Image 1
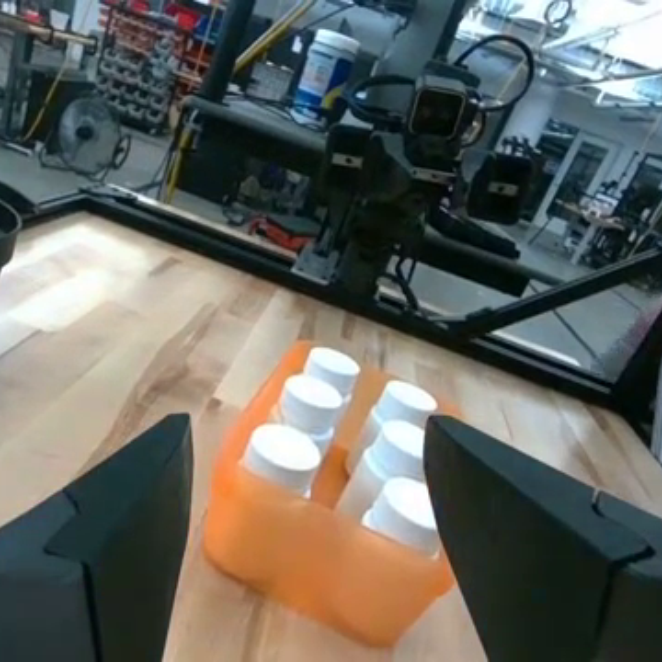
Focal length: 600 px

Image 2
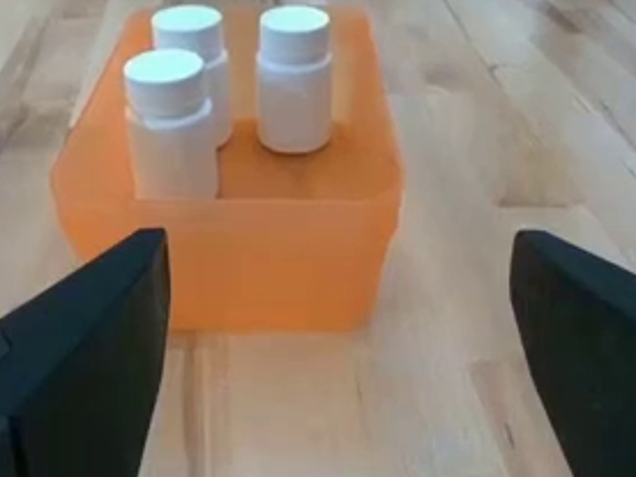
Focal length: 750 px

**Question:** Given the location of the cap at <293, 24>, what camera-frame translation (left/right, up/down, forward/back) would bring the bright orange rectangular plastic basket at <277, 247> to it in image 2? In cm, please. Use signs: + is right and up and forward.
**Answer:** 0.8, 9.5, 10.3

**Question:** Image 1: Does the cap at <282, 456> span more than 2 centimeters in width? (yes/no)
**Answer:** yes

